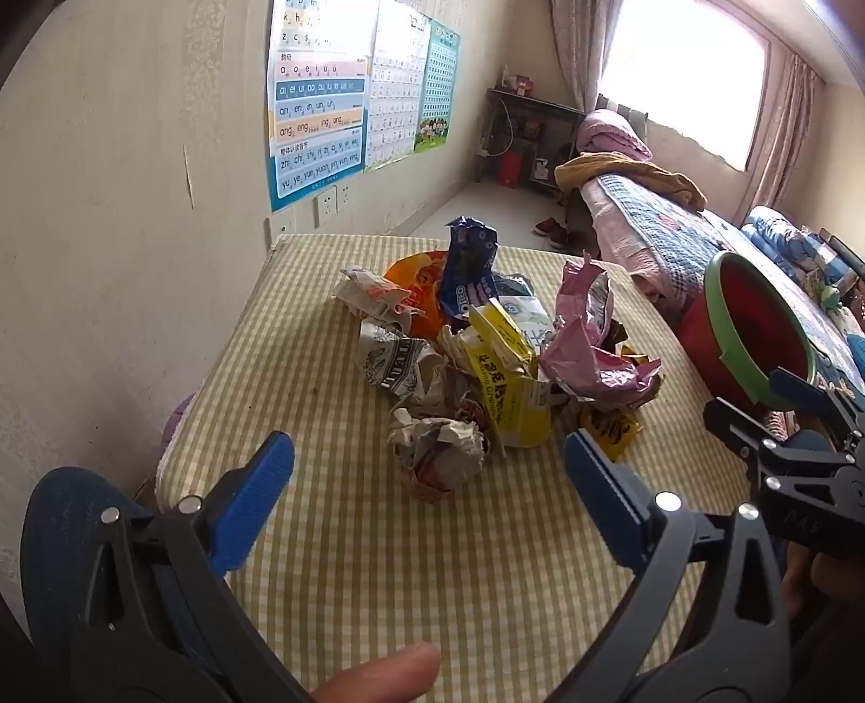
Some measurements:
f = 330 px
Depth reading at the blue wrapper at (466, 279)?
A) 30.7 cm
B) 15.1 cm
A
The blue wrapper at (466, 279): how wide?
A) 8.0 cm
B) 4.3 cm
B
